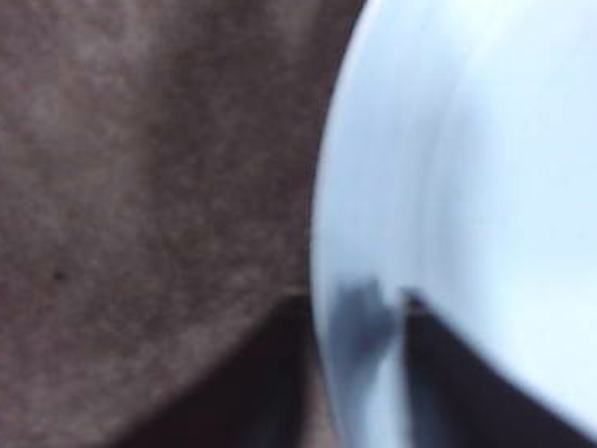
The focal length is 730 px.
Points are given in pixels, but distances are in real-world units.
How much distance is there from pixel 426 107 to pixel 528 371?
5.7cm

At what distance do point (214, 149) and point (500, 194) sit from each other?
5.7 cm

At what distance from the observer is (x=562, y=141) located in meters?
0.14

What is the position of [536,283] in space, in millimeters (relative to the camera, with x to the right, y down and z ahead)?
(47, 12, 145)

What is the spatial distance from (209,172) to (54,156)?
2.8 centimetres

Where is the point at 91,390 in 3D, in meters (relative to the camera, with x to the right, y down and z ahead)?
(-0.038, 0.031, 0.143)

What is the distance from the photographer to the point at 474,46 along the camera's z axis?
13.7cm

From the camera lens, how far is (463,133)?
140mm

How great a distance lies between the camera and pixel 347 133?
0.13 metres

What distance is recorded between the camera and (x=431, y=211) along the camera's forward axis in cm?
14.1

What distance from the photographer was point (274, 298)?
0.477ft

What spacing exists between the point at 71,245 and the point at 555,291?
94 mm

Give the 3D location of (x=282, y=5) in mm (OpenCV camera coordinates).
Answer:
(-3, -43, 141)

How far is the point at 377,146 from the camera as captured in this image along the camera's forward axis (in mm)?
136

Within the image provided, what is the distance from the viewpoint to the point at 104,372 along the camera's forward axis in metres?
0.14

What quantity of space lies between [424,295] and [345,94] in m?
0.04

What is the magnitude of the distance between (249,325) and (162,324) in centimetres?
1.6

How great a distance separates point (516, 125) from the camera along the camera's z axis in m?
0.14
